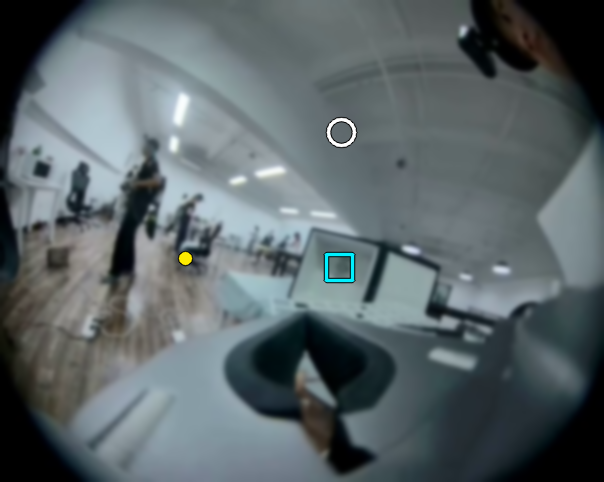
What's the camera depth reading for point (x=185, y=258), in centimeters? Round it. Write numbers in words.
two hundred thirty-four centimetres
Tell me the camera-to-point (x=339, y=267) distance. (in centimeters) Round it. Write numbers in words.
ninety centimetres
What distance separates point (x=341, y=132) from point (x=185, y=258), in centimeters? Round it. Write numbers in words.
three hundred seventy centimetres
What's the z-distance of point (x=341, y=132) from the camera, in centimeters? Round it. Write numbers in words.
two hundred one centimetres
